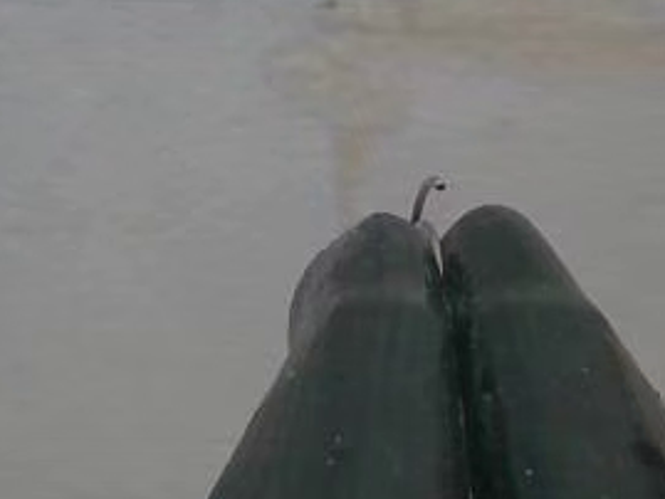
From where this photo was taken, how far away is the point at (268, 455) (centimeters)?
Approx. 6.6 cm.
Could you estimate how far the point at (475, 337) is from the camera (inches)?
Approx. 2.9 in.
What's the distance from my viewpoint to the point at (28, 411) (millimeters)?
Approx. 518 mm.
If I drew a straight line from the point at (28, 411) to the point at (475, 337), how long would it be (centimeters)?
Approx. 47.9 cm.
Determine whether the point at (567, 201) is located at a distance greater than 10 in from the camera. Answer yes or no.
Yes.
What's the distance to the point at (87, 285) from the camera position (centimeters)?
Approx. 46.9 cm.
